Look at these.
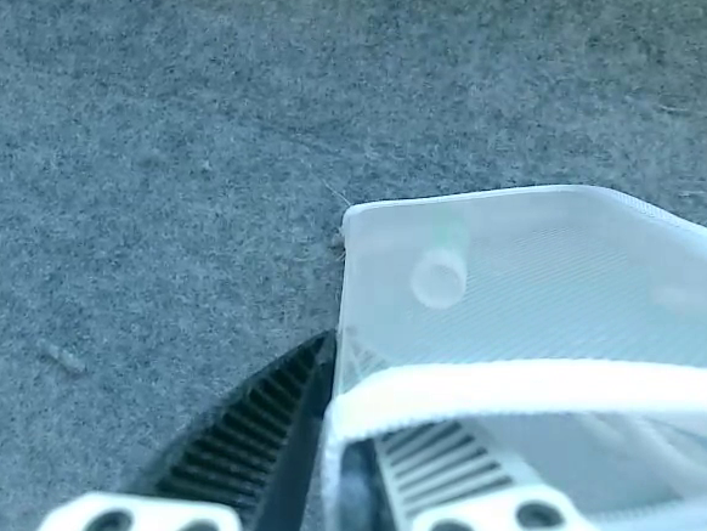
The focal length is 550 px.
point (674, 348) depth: 25 cm
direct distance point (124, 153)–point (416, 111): 14 cm
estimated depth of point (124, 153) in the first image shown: 27 cm
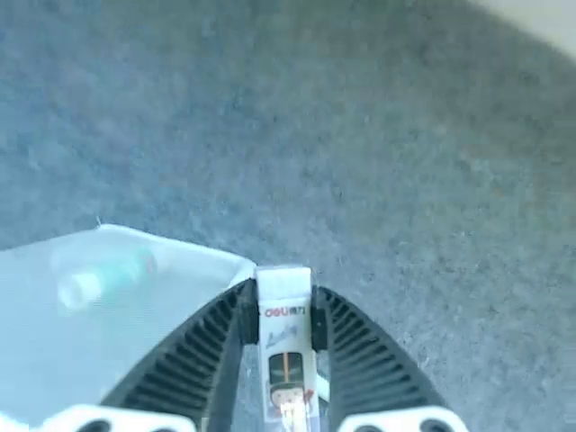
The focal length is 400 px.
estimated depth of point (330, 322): 11 cm
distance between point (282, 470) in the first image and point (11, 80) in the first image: 28 cm
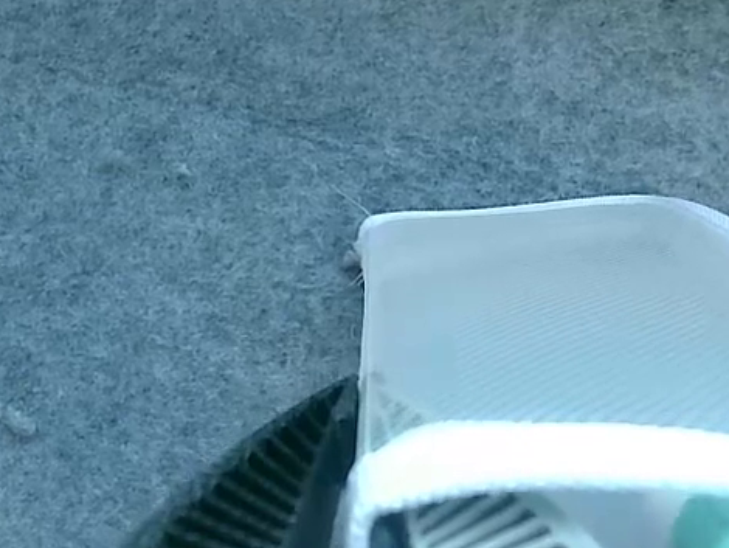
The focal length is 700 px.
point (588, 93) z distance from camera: 28 cm
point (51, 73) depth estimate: 29 cm
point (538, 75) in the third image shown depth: 29 cm
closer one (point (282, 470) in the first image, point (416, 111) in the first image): point (282, 470) in the first image
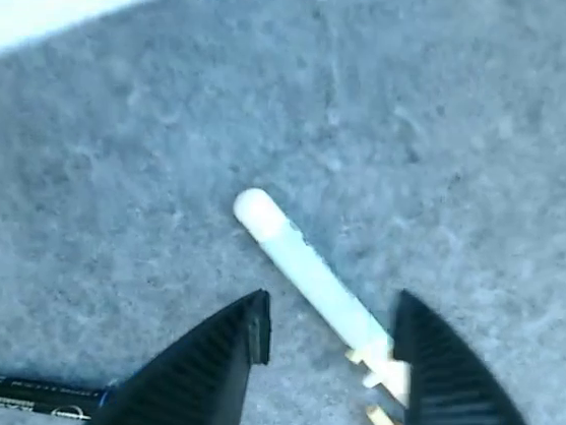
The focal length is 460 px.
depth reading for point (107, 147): 14 cm
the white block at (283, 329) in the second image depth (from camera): 13 cm
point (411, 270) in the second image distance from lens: 30 cm
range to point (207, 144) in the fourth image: 14 cm
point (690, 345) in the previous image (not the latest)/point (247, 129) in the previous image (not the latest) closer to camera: point (690, 345) in the previous image (not the latest)
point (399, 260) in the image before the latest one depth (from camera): 27 cm
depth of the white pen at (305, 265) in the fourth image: 15 cm
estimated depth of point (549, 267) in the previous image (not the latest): 26 cm
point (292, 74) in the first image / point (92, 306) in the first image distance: 15 cm
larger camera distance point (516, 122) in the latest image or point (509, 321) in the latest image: point (509, 321) in the latest image
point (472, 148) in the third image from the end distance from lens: 31 cm
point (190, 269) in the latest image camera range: 16 cm
